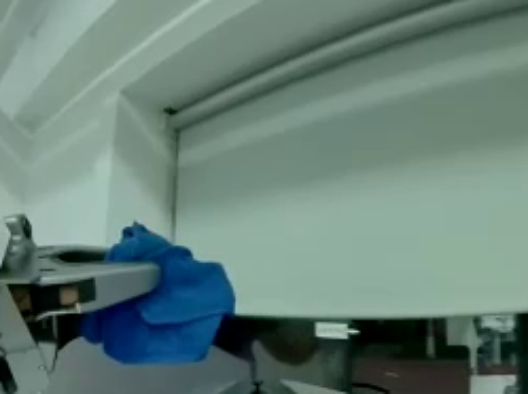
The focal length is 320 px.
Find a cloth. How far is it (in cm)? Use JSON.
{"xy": [162, 295], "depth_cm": 27.6}
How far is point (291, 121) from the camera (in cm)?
75.6
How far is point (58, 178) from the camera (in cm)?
111.5
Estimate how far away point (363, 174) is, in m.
0.63
